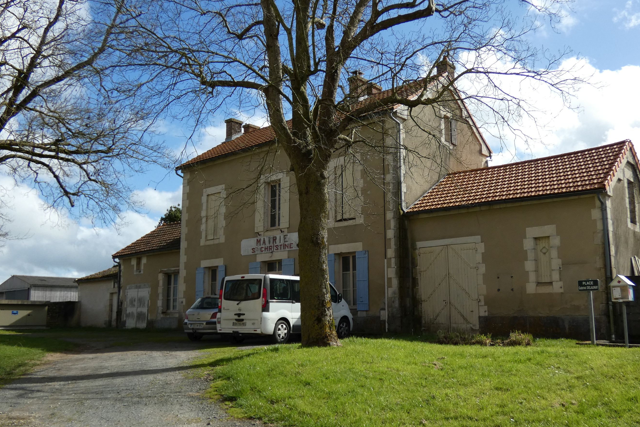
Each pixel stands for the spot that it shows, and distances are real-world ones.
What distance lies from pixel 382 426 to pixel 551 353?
4484mm

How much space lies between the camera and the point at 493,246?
14.7m

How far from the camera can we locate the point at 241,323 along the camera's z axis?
535 inches

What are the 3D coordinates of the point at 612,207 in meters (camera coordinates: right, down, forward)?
(7.19, -0.14, 13.82)

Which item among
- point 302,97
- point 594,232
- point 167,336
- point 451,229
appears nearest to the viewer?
point 302,97

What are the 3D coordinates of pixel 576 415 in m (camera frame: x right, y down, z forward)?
(2.59, 2.03, 5.68)

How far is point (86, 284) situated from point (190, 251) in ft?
34.1

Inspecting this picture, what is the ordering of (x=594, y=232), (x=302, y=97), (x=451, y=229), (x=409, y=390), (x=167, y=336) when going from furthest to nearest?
(x=167, y=336) → (x=451, y=229) → (x=594, y=232) → (x=302, y=97) → (x=409, y=390)

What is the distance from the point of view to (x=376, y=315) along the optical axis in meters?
16.2

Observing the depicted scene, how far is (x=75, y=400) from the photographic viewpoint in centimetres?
789

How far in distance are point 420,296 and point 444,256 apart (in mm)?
1349

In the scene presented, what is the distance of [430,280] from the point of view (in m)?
15.9

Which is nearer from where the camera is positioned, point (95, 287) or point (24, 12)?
point (24, 12)

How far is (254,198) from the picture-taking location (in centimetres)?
1995

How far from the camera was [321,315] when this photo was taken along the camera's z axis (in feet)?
34.7

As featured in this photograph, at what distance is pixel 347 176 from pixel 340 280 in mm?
3259

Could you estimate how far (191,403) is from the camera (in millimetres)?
7385

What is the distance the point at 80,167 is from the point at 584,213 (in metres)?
13.5

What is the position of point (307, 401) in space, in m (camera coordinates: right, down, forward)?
(-0.15, 2.27, 6.86)

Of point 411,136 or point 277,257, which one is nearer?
point 411,136

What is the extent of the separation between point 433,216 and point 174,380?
9258mm

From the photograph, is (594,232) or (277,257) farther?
(277,257)

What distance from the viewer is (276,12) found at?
10271mm
